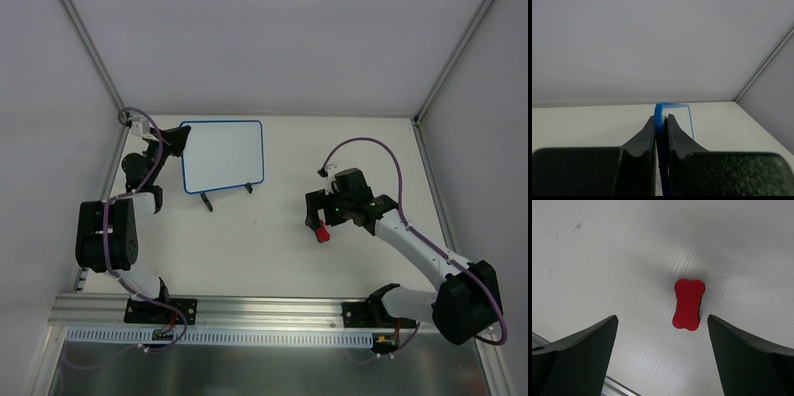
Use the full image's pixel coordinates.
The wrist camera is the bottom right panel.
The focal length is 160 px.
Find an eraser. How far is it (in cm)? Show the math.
Location: (688, 304)
Opposite edges: (686, 328), (690, 280)
Span in pixels = sqrt((690 - 686)^2 + (328 - 280)^2) = 48 px
Real span: about 6.8 cm
Depth = focal length * real span / span in pixels = 160 * 6.8 / 48 = 22.7 cm
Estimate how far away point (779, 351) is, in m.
0.067
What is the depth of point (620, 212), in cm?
23.0
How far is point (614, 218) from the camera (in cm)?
23.3
